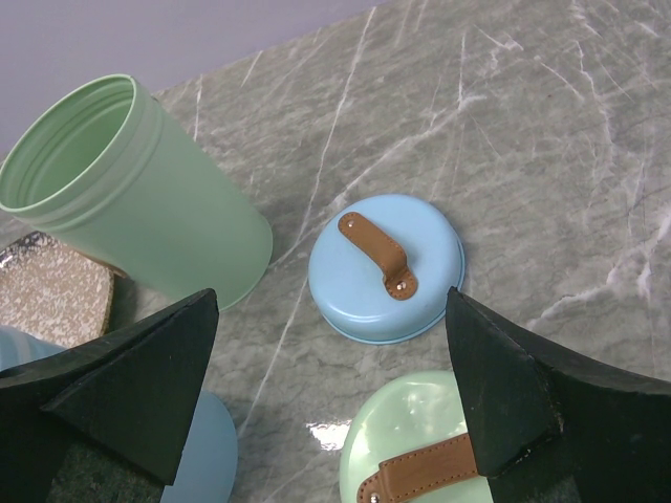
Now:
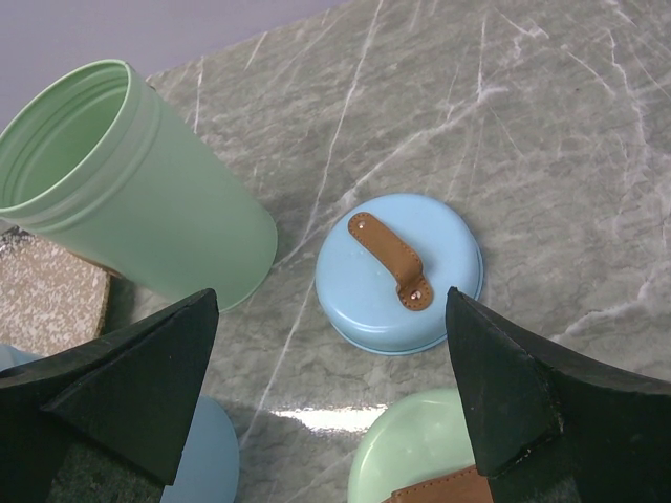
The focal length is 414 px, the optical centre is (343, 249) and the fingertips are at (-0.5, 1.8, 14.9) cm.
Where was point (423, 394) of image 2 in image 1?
[409, 377]
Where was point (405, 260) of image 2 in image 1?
[391, 253]
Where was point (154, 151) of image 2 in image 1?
[157, 156]
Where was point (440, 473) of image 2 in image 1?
[424, 445]
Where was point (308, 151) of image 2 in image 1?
[302, 159]
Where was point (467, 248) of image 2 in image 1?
[449, 243]
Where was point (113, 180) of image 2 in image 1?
[118, 184]
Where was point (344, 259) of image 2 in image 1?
[335, 256]
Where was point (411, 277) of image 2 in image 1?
[396, 269]
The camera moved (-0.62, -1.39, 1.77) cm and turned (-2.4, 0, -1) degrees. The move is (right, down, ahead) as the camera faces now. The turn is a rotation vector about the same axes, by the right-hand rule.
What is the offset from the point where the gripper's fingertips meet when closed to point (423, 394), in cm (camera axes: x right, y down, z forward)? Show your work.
Same point in image 1: (409, 377)
Lens distortion: small
Corrected for the turn = (409, 377) rotated by (2.4, 0, 1) degrees = (406, 359)
Disparity in y = 359 − 394 = -35 px
Pixels from centre = 359 − 249 = 110 px
Depth = (focal length × move down − pixels from centre × move ahead) / disparity = (414 × (-1.39) − 110 × 1.77) / (-35) = (-575.46 − 194.7) / (-35) = -770.16 / (-35) = 22.0 cm
Right of the camera = (x − centre x) × depth / focal length = (423 − 343) × 22.0 / 414 = 4.3 cm
Down from the camera = (y − centre y) × depth / focal length = (394 − 249) × 22.0 / 414 = 7.7 cm
From the fingertips = (right, down, depth) − fingertips = (4.3, 7.7, 22.0) − (-0.5, 1.8, 14.9) = (4.8, 5.9, 7.1) cm
Would the fingertips close on that exact spot? no
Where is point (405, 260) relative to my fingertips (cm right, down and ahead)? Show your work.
Same point in image 1: (391, 253)
Lens distortion: small
Corrected for the turn = (391, 253) rotated by (2.4, 0, 1) degrees = (391, 236)
Disparity in y = 236 − 260 = -24 px
Pixels from centre = 236 − 249 = -13 px
Depth = (focal length × move down − pixels from centre × move ahead) / disparity = (414 × (-1.39) − (-13) × 1.77) / (-24) = (-575.46 − (-23.01)) / (-24) = -552.45 / (-24) = 23.0 cm
Right of the camera = (x − centre x) × depth / focal length = (405 − 343) × 23.0 / 414 = 3.4 cm
Down from the camera = (y − centre y) × depth / focal length = (260 − 249) × 23.0 / 414 = 0.6 cm
From the fingertips = (right, down, depth) − fingertips = (3.4, 0.6, 23.0) − (-0.5, 1.8, 14.9) = (3.9, -1.2, 8.1) cm
Would the fingertips close on that exact spot? no
